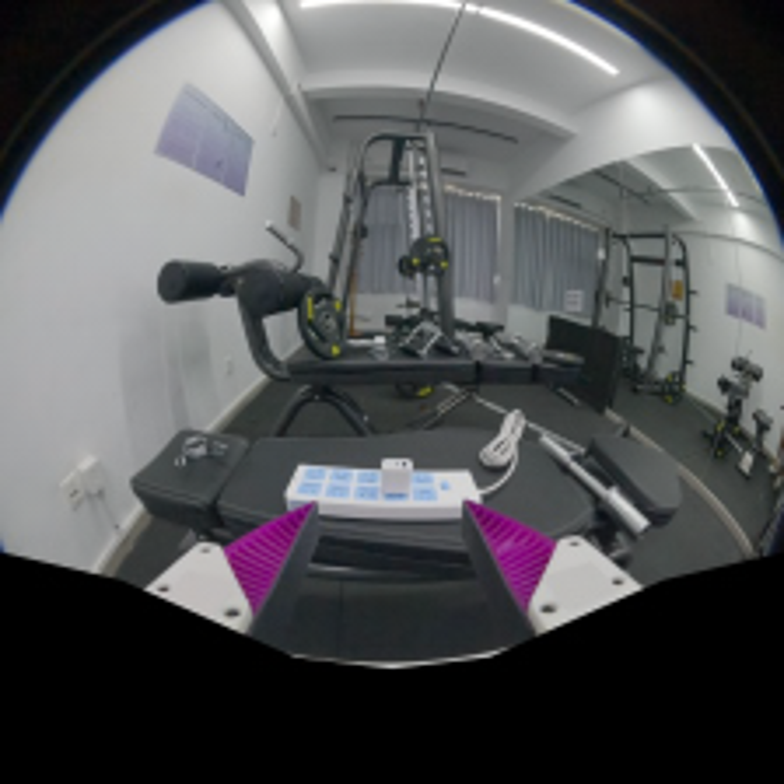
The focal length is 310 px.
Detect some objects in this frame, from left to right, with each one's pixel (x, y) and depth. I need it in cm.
1. black weight bench: [236, 491], 45.3 cm
2. black weight plate: [320, 316], 100.9 cm
3. black weight bench: [323, 383], 102.1 cm
4. white power strip: [337, 491], 44.4 cm
5. squat rack: [344, 253], 377.1 cm
6. gray curtain: [386, 211], 403.4 cm
7. white charger: [397, 474], 42.7 cm
8. black weight plate: [411, 390], 235.9 cm
9. black weight plate: [428, 253], 213.2 cm
10. gray curtain: [470, 222], 416.5 cm
11. coiled white cable: [502, 449], 57.7 cm
12. gray curtain: [554, 257], 435.3 cm
13. wall poster: [572, 299], 272.6 cm

